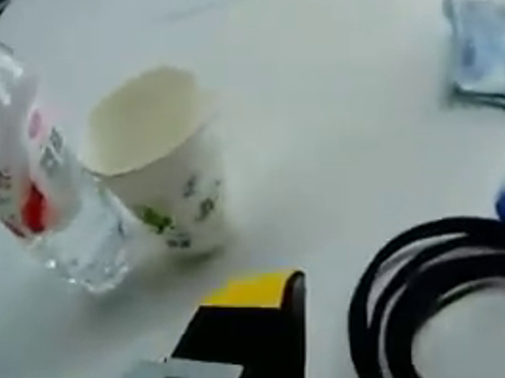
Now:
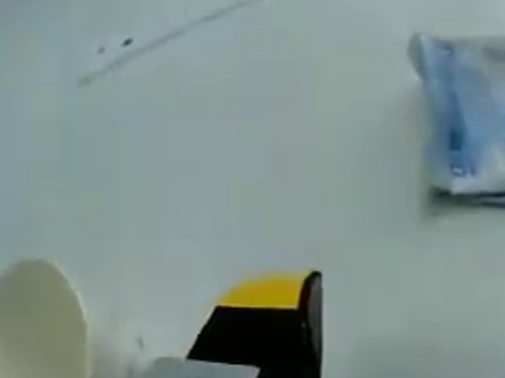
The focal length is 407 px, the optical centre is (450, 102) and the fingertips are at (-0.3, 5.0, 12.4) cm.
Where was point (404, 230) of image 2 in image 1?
[421, 119]
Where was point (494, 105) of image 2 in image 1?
[501, 43]
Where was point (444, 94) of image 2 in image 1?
[464, 30]
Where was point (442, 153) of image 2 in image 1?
[458, 67]
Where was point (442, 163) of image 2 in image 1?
[457, 73]
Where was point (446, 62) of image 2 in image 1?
[467, 12]
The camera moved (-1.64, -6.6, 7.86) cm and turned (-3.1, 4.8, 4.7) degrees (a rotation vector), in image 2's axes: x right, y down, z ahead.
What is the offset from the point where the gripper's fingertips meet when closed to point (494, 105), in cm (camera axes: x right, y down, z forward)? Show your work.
In image 1: (501, 43)
Lens distortion: small
With the camera's turn undone = (501, 43) rotated by (3.1, -4.8, -4.7) degrees = (461, 18)
Disparity in y = 18 - 105 = -87 px
Pixels from centre = 18 - 102 = -84 px
Depth = (focal length × move down - pixels from centre × move ahead) / disparity = (407 × (-6.6) - (-84) × 7.86) / (-87) = (-2686.2 - (-660.24)) / (-87) = -2025.96 / (-87) = 23.3 cm
Right of the camera = (x - centre x) × depth / focal length = (494 - 450) × 23.3 / 407 = 2.5 cm
Down from the camera = (y - centre y) × depth / focal length = (105 - 102) × 23.3 / 407 = 0.2 cm
Offset = (right, down, depth) - fingertips = (2.5, 0.2, 23.3) - (-0.3, 5.0, 12.4) = (2.8, -4.8, 10.9) cm
Would the fingertips close on that exact spot? no
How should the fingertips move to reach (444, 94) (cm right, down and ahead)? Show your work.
In image 1: (464, 30)
Lens distortion: small
With the camera's turn undone = (464, 30) rotated by (3.1, -4.8, -4.7) degrees = (423, 7)
Disparity in y = 7 - 94 = -87 px
Pixels from centre = 7 - 102 = -95 px
Depth = (focal length × move down - pixels from centre × move ahead) / disparity = (407 × (-6.6) - (-95) × 7.86) / (-87) = (-2686.2 - (-746.7)) / (-87) = -1939.5 / (-87) = 22.3 cm
Right of the camera = (x - centre x) × depth / focal length = (444 - 450) × 22.3 / 407 = -0.3 cm
Down from the camera = (y - centre y) × depth / focal length = (94 - 102) × 22.3 / 407 = -0.4 cm
Offset = (right, down, depth) - fingertips = (-0.3, -0.4, 22.3) - (-0.3, 5.0, 12.4) = (0.0, -5.4, 9.9) cm
Would the fingertips close on that exact spot? no
